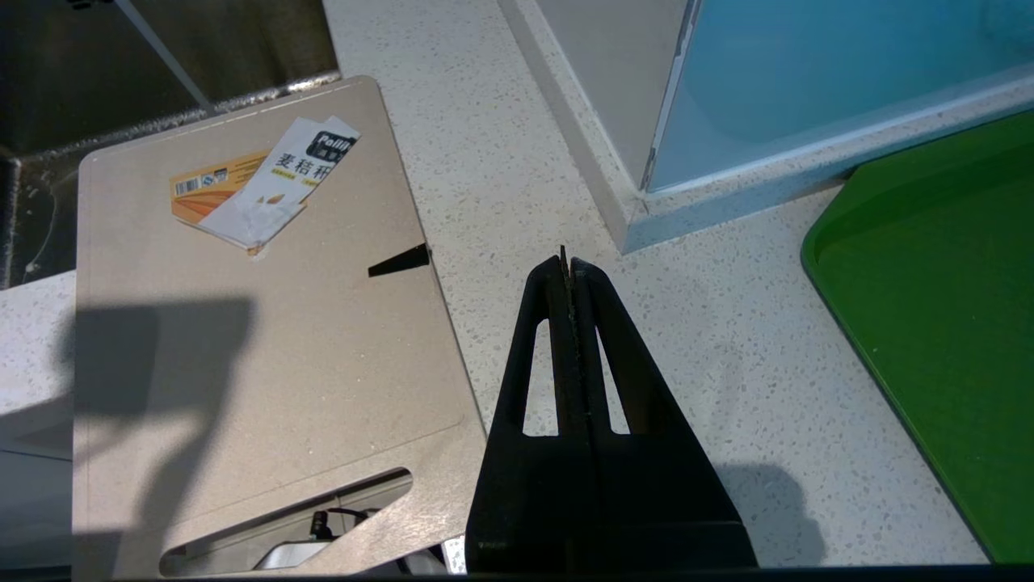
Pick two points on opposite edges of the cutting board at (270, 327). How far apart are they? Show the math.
Actual size ≈ 27.4 cm
Endpoints: (74, 333), (451, 322)
Size in pixels = √((451 − 74)² + (333 − 322)²) = 377 px
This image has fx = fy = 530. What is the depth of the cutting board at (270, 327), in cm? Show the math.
Depth = focal length × actual size ÷ size in pixels = 530 × 27.4 ÷ 377 = 38.5 cm
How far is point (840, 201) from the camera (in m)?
0.362
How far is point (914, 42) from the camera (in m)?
0.292
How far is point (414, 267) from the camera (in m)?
0.383
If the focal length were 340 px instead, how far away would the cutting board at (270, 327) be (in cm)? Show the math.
Depth = focal length × actual size ÷ size in pixels = 340 × 27.4 ÷ 377 = 24.7 cm
